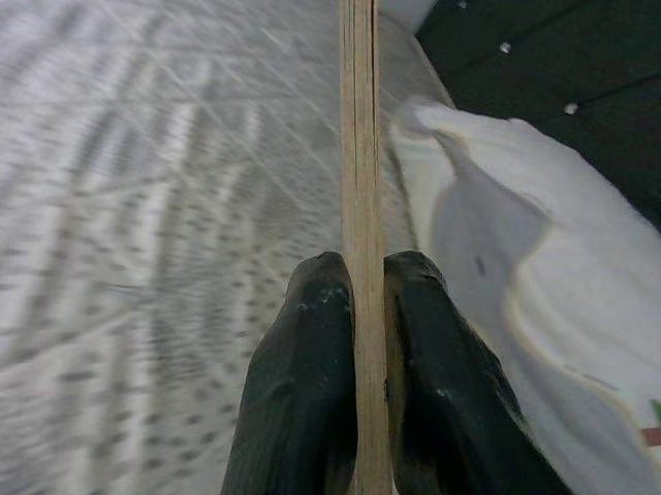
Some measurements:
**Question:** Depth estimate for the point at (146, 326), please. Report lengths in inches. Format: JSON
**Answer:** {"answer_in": 11}

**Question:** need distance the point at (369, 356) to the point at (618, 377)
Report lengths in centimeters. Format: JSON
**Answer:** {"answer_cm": 31}

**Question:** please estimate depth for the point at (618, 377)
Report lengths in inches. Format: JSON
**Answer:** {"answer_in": 12}

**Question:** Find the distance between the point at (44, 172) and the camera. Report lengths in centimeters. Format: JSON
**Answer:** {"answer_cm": 31}

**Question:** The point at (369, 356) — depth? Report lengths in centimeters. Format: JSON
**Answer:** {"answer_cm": 7}

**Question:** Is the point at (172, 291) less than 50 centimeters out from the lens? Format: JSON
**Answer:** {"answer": true}

